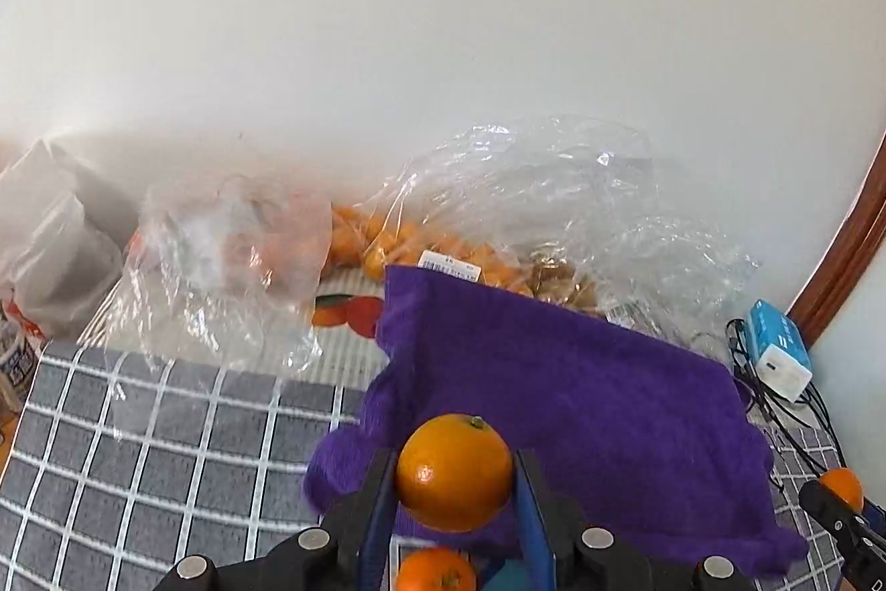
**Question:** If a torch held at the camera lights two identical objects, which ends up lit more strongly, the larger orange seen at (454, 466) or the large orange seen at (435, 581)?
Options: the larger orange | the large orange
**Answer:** the larger orange

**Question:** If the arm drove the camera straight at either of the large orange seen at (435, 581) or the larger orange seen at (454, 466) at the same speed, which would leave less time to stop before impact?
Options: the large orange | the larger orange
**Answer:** the larger orange

